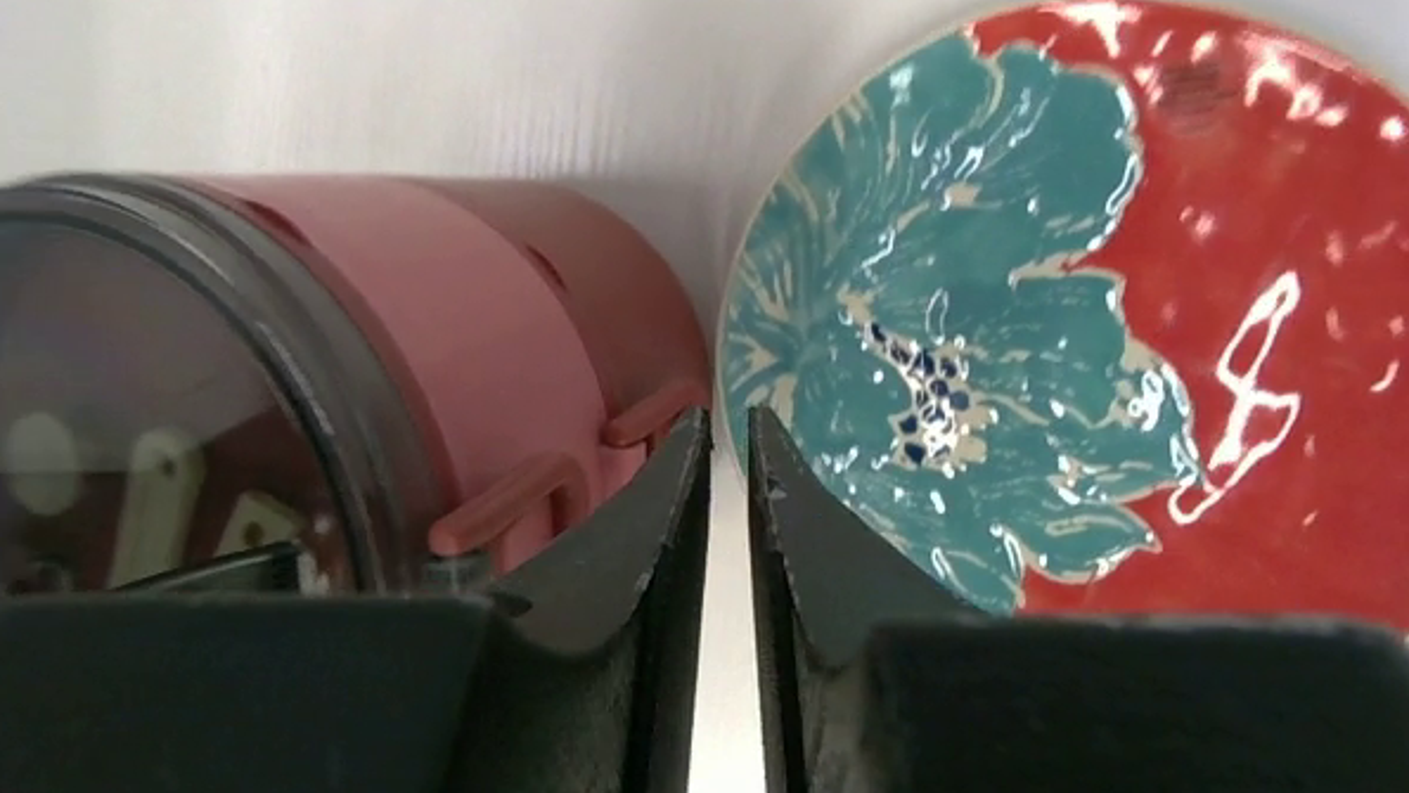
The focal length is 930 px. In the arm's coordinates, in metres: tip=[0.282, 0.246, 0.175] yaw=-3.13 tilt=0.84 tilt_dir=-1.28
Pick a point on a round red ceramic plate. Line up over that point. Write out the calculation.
Round red ceramic plate: pixel (1291, 249)
Going straight down, the gripper lands at: (866, 326)
Offset right in the image ≈ 0.117 m
Offset up in the image ≈ 0.026 m
Image right, in the arm's axes = (cos(yaw), sin(yaw)) = (cos(-3.13), sin(-3.13)) = (-1.000, -0.012)
Image up, in the arm's axes = (-sin(yaw), cos(yaw)) = (0.012, -1.000)
Move = offset right * image right + offset up * image up = 0.117 * (-1.000, -0.012) + 0.026 * (0.012, -1.000) = (-0.117, -0.027) m
Goal = tip + move = (0.282, 0.246) + (-0.117, -0.027) = (0.165, 0.219) m
Distance to move = sqrt((-0.117)^2 + (-0.027)^2) = 0.120 m
Lined up before moving (within 0.02 m)? 0.120 >= 0.02, so no
